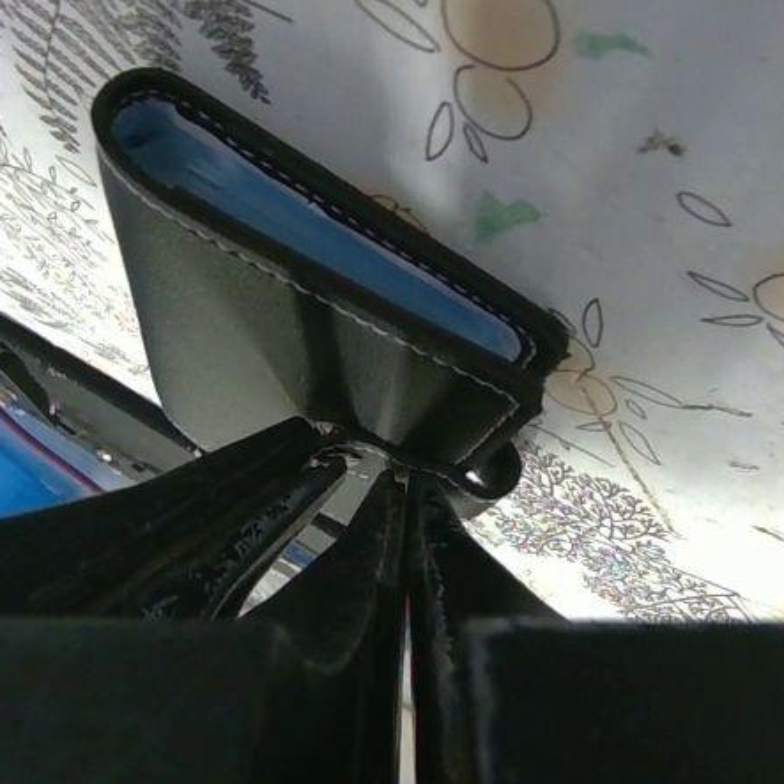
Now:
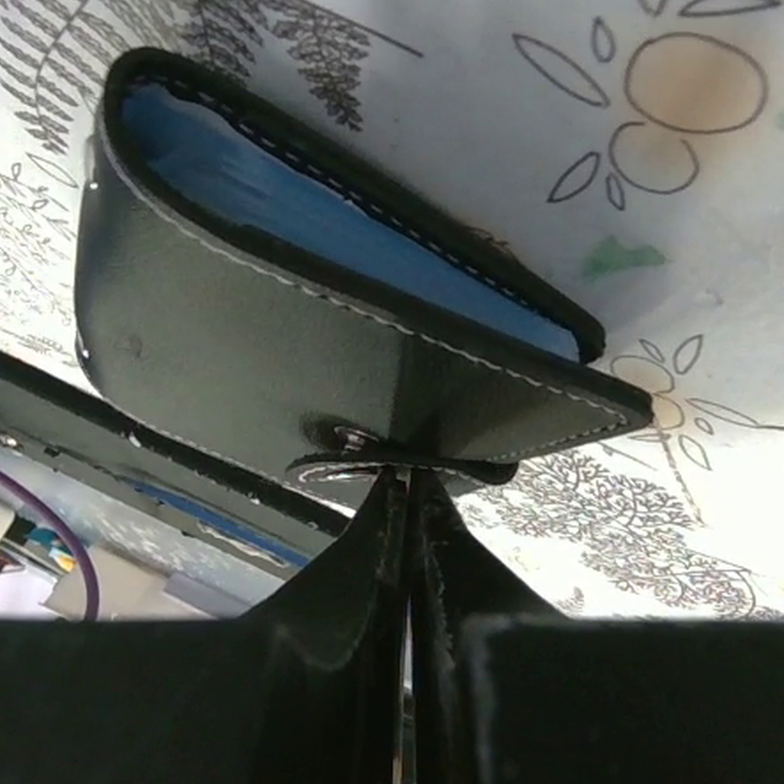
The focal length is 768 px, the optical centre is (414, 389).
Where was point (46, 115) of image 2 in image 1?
[59, 117]
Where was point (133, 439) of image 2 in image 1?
[197, 453]
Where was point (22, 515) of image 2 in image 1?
hidden
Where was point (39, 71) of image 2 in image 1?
[45, 75]
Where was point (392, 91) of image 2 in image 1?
[280, 60]
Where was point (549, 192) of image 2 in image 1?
[424, 149]
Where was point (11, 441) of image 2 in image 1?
[106, 457]
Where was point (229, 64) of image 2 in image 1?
[164, 50]
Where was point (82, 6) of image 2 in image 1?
[57, 8]
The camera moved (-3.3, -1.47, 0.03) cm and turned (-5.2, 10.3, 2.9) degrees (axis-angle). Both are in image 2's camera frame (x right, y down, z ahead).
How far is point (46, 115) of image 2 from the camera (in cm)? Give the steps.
Same point in image 1: (59, 117)
Lens distortion: small
Without the rotation = (59, 117) rotated by (5.2, -10.3, -2.9) degrees = (-163, 24)
Shift in x = -163 - 46 = -209 px
Pixels from centre = -163 - 414 = -577 px
Depth = (focal length * move right - pixels from centre * move ahead) / shift = (768 * (-3.3) - (-577) * 0.03) / (-209) = (-2534.4 - (-17.31)) / (-209) = -2517.09 / (-209) = 12.0 cm
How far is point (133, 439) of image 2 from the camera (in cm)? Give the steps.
Same point in image 1: (197, 453)
Lens distortion: small
Without the rotation = (197, 453) rotated by (5.2, -10.3, -2.9) degrees = (42, 400)
Shift in x = 42 - 133 = -91 px
Pixels from centre = 42 - 414 = -372 px
Depth = (focal length * move right - pixels from centre * move ahead) / shift = (768 * (-3.3) - (-372) * 0.03) / (-91) = (-2534.4 - (-11.16)) / (-91) = -2523.24 / (-91) = 27.7 cm
